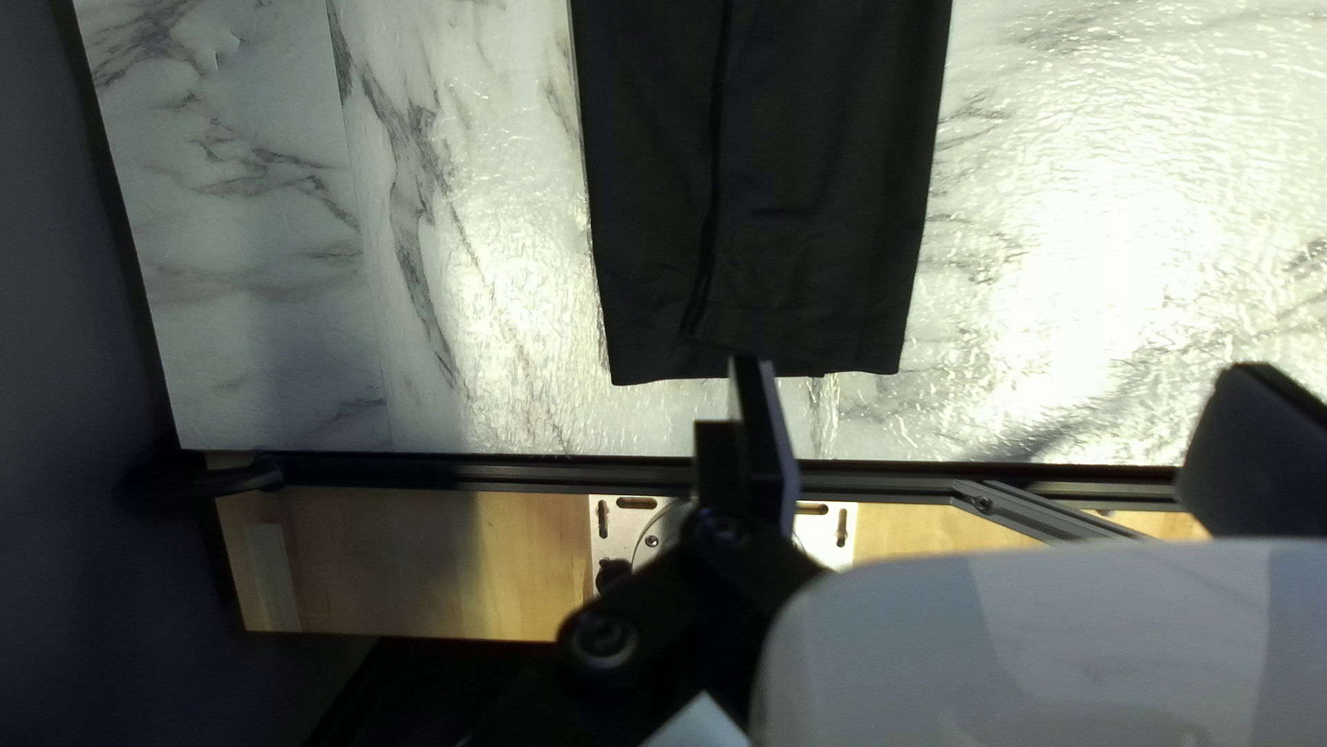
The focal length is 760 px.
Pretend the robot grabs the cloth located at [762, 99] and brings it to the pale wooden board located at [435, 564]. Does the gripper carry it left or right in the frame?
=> left
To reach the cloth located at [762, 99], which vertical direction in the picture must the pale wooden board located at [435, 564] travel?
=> up
